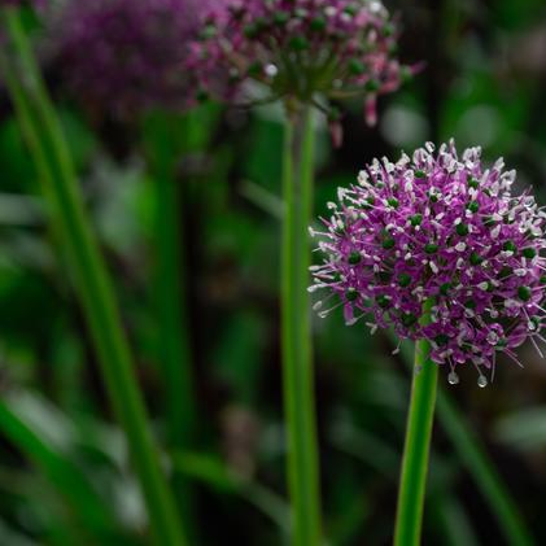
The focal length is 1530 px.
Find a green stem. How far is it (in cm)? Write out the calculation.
Pixel: (171, 287)
Edges: (160, 112), (183, 512)
Apparent span = sqrt((183 - 160)^2 + (512 - 112)^2) = 401 px
Real span ≈ 11.8 cm
Depth = focal length * real span / apparent span = 1530 * 11.8 / 401 = 45.0 cm
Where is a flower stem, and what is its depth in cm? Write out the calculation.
Pixel: (297, 330)
Edges: (297, 108), (301, 544)
Apparent span = sqrt((301 - 297)^2 + (544 - 108)^2) = 436 px
Real span ≈ 9.3 cm
Depth = focal length * real span / apparent span = 1530 * 9.3 / 436 = 32.6 cm
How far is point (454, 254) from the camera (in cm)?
25.3
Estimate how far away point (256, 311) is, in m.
0.525
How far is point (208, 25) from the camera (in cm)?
32.5
